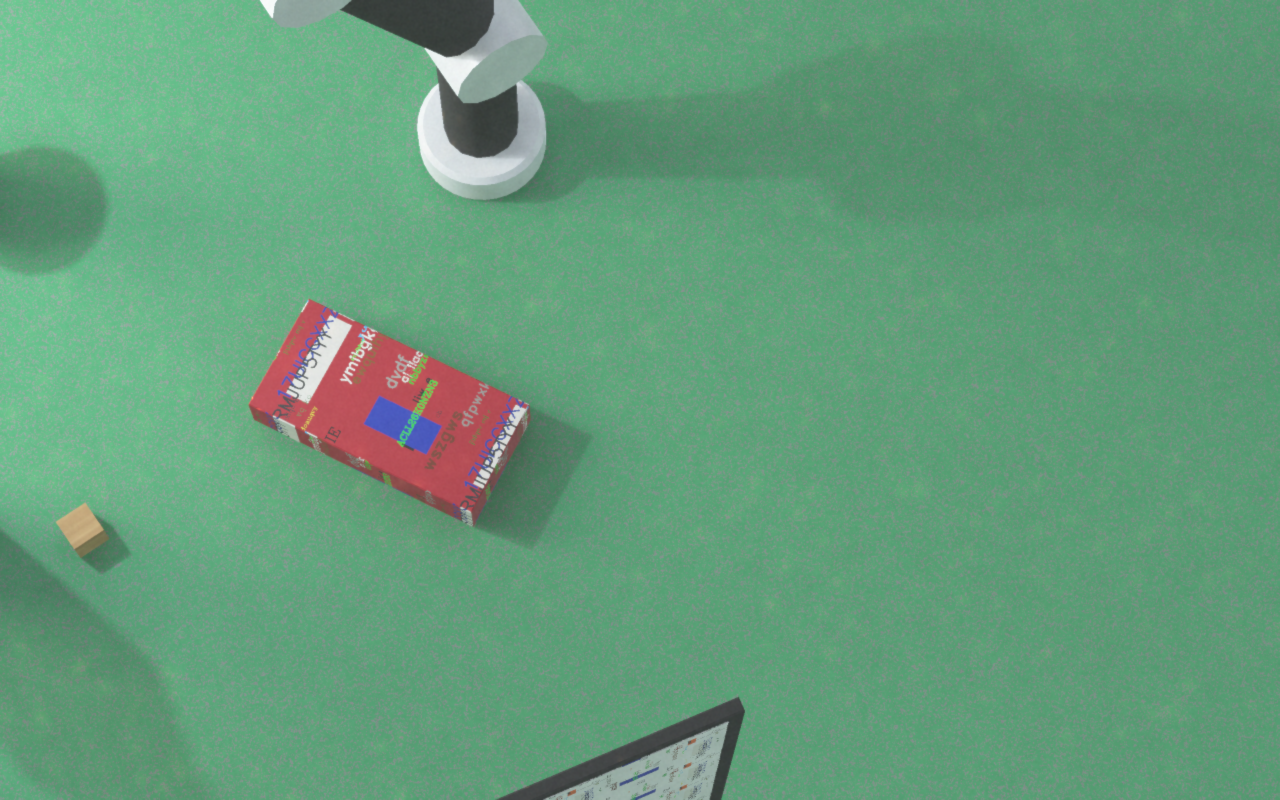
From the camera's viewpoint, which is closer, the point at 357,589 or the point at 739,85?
the point at 357,589

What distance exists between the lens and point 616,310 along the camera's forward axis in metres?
1.920

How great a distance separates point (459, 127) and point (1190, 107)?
0.529 metres

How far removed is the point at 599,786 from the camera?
140.4cm

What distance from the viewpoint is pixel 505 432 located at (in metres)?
1.854

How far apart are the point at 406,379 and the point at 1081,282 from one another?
47.9 centimetres

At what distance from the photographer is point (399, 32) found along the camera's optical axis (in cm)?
166.9

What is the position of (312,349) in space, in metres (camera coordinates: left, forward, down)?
(0.223, 1.869, -0.034)

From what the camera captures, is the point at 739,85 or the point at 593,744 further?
the point at 739,85

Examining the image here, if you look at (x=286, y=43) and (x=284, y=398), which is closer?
(x=284, y=398)

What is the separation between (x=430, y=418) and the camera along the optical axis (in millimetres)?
1856

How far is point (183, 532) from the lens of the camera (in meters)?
1.865

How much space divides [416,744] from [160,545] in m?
0.223

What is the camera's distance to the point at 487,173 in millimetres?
1912

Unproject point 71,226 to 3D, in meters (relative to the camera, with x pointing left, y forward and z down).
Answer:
(0.399, 1.932, -0.122)

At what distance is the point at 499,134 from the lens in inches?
74.34

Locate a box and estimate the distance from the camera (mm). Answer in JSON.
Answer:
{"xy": [390, 412], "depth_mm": 1857}

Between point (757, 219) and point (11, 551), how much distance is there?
1.850 ft
